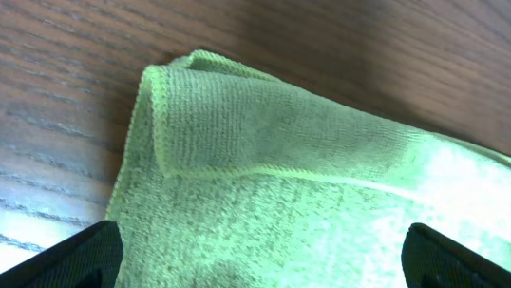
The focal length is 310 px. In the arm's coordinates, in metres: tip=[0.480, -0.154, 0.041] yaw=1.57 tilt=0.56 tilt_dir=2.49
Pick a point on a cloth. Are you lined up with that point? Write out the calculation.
Cloth: at (276, 185)
Where the gripper would land: (222, 203)
Offset right in the picture ≈ 0.025 m
Offset up in the picture ≈ 0.007 m
Picture right, in the arm's axes = (cos(yaw), sin(yaw)) = (cos(1.57), sin(1.57)) = (0.001, 1.000)
Picture up, in the arm's axes = (-sin(yaw), cos(yaw)) = (-1.000, 0.001)
Move = offset right × picture right + offset up × picture up = 0.025 × (0.001, 1.000) + 0.007 × (-1.000, 0.001) = (-0.007, 0.025) m
Target = tip + move = (0.480, -0.154) + (-0.007, 0.025) = (0.473, -0.129) m
Distance to move = √((-0.007)² + 0.025²) = 0.026 m
Lined up (within 0.02 m)? 0.026 ≥ 0.02, so no
